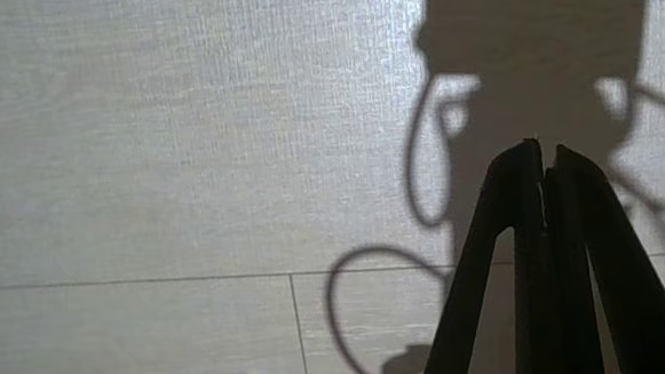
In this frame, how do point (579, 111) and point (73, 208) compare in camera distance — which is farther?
point (73, 208)

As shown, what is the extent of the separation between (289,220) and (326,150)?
0.055 metres

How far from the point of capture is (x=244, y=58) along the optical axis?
1.556 ft

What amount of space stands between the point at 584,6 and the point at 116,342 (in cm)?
39.1

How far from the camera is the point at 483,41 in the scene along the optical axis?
44.0 centimetres

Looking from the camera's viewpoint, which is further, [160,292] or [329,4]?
[160,292]

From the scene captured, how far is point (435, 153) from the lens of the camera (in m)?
0.467

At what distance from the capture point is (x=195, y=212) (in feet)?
1.685

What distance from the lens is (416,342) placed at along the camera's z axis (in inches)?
20.18

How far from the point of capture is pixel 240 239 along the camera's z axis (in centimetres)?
51.3

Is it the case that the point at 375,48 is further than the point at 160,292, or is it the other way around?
the point at 160,292

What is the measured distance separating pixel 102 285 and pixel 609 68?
0.368 m

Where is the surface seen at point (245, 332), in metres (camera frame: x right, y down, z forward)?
(-0.058, 0.100, 0.535)

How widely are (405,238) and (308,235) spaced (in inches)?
2.52

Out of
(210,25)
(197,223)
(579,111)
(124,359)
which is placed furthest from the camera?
(124,359)

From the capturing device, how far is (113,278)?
54.3 centimetres

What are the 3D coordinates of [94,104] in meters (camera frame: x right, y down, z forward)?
(-0.145, -0.052, 0.504)

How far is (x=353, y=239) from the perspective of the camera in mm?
496

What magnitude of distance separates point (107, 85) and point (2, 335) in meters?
0.208

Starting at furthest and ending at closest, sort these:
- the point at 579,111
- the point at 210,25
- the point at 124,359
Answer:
the point at 124,359 → the point at 210,25 → the point at 579,111

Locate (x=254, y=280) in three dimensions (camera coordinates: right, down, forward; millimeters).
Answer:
(-50, 63, 521)

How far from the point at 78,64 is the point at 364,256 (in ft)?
0.699

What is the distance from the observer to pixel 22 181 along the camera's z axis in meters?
0.533
